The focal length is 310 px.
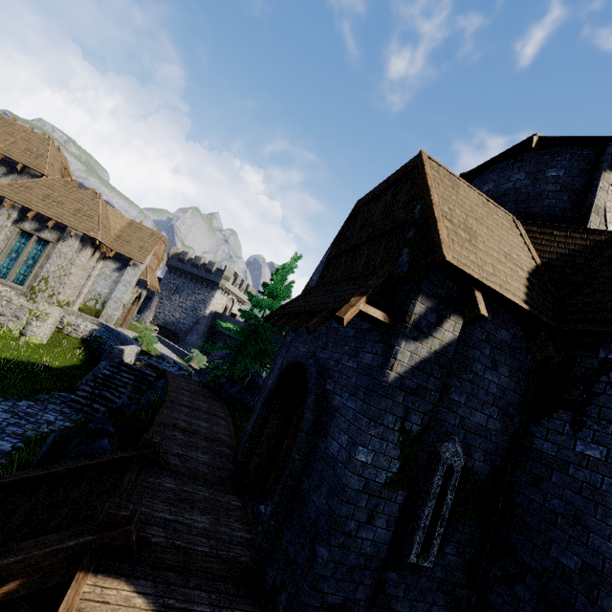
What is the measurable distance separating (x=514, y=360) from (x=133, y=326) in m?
35.8

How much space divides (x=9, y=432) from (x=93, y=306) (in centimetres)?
1644

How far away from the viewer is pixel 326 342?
23.1ft

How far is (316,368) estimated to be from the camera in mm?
6551

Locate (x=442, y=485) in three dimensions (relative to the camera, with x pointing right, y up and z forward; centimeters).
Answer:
(215, -282, 482)

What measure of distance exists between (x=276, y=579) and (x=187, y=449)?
5459 mm

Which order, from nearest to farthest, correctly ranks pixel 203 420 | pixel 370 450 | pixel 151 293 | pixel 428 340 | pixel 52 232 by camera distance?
pixel 370 450
pixel 428 340
pixel 203 420
pixel 52 232
pixel 151 293

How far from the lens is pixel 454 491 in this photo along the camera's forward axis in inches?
189

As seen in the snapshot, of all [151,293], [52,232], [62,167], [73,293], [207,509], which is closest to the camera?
[207,509]

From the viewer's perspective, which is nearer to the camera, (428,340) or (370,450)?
(370,450)

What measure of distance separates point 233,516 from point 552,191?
11179 millimetres

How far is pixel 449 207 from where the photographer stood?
5816 millimetres

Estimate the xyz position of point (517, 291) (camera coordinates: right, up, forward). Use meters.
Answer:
(3.53, 0.25, 5.09)

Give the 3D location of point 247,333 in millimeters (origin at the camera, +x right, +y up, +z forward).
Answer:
(-3534, -1638, 18391)

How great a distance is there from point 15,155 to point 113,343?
53.6 feet

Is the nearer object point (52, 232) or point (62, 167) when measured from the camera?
point (52, 232)

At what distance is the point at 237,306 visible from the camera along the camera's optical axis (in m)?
53.6

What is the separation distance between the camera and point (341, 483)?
4234 millimetres

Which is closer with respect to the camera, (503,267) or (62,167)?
(503,267)

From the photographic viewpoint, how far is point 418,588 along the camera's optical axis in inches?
183

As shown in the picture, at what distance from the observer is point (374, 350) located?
4973 mm

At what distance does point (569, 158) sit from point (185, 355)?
31311mm

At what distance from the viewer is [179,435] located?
9883mm
